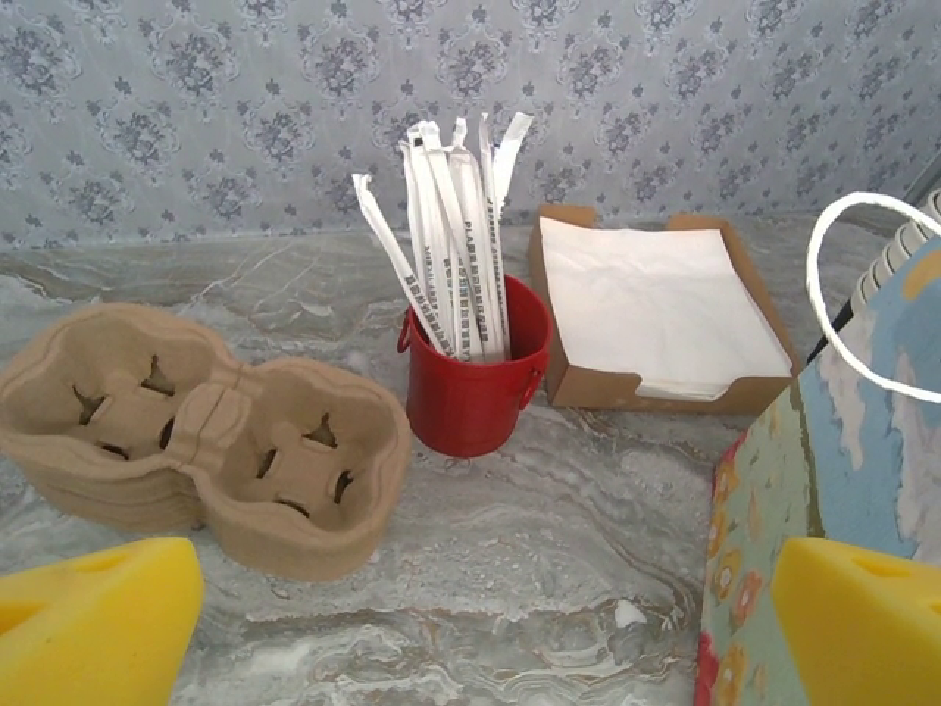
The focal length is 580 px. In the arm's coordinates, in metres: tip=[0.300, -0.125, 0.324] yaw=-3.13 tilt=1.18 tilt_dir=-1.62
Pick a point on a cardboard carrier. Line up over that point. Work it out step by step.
Cardboard carrier: pixel (191, 441)
Going straight down, the gripper lands: below the picture
Gap right in the picture ≈ -0.131 m
Gap up in the picture ≈ 0.129 m
Picture right, in the arm's axes = (cos(yaw), sin(yaw)) = (cos(-3.13), sin(-3.13)) = (-1.000, -0.012)
Picture up, in the arm's axes = (-sin(yaw), cos(yaw)) = (0.012, -1.000)
Move = gap right · picture right + gap up · picture up = -0.131 · (-1.000, -0.012) + 0.129 · (0.012, -1.000) = (0.133, -0.127) m
New position = tip + move = (0.300, -0.125) + (0.133, -0.127) = (0.433, -0.252) m
Distance to move = √(0.133² + (-0.127)²) = 0.184 m
Lined up before the move (within 0.02 m)? 0.184 ≥ 0.02, so no
